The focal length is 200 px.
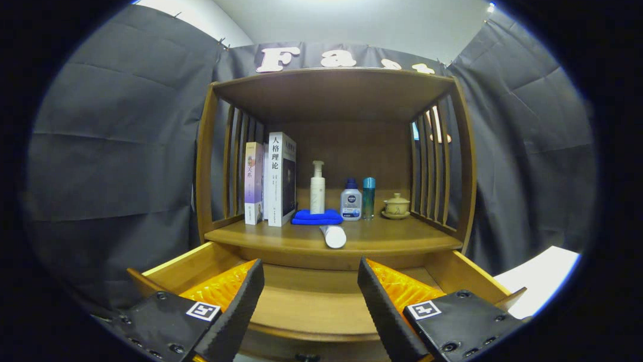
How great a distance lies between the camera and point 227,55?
1005mm

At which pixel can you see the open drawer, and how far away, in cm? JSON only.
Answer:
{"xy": [315, 303], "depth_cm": 28.9}

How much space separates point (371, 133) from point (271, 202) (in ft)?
1.420

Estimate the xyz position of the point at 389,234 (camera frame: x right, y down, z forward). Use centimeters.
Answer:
(15.0, 13.3, 39.7)

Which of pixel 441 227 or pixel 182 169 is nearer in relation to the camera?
pixel 441 227

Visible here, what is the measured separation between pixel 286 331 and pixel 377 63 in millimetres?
1507

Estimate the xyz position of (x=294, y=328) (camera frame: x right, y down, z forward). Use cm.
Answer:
(-3.8, 25.7, 21.1)

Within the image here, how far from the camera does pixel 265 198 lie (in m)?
0.517

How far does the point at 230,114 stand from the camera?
0.450 m

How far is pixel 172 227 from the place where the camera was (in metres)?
0.672

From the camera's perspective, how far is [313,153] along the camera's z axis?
0.675m

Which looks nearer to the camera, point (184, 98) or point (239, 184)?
point (239, 184)

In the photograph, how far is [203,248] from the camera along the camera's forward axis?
1.025 ft

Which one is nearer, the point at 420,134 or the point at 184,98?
the point at 420,134

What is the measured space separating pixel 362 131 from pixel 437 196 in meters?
0.363

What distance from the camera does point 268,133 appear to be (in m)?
0.688

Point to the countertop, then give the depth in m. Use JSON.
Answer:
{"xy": [381, 234], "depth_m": 0.401}

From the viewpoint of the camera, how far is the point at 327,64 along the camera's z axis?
1.050 meters

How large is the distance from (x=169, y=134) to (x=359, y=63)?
4.017ft
